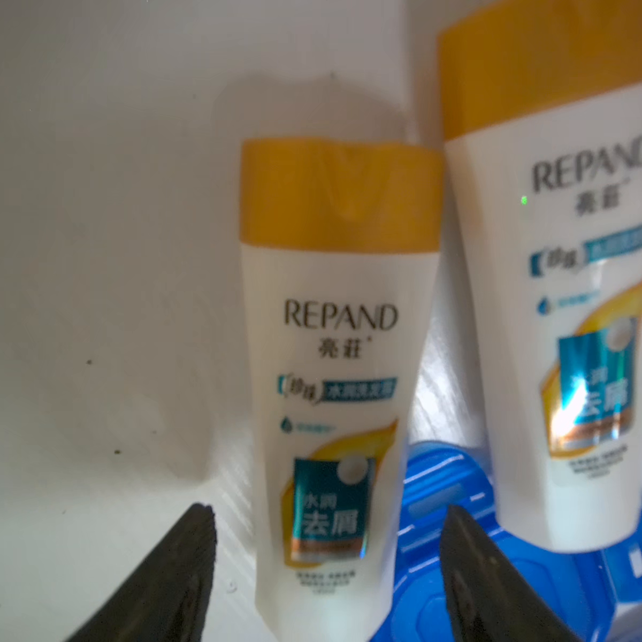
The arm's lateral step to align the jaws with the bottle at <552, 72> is 0.041 m to the right.
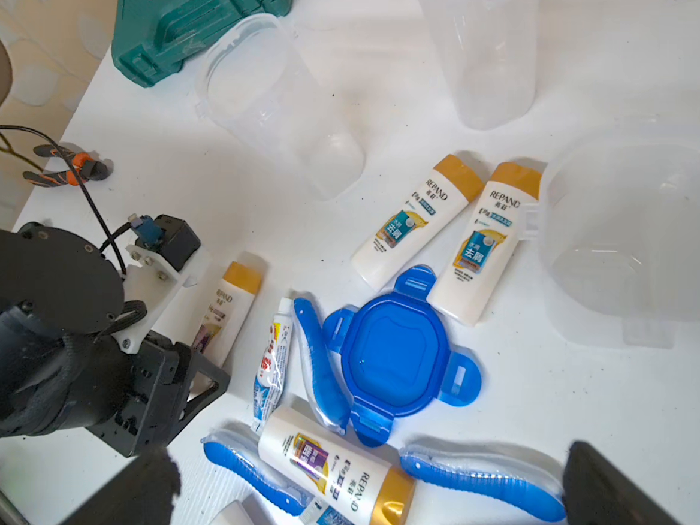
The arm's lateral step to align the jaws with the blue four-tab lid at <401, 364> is 0.029 m to the right.
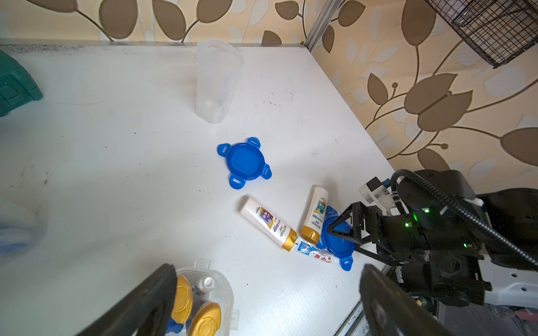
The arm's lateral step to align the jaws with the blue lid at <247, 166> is 0.044 m to the left.
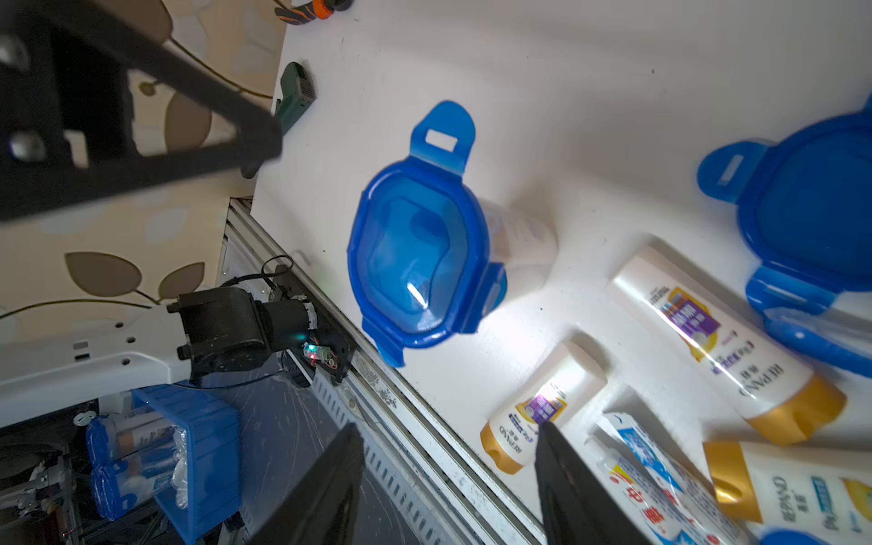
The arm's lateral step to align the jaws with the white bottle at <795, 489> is 0.183 m to the right.
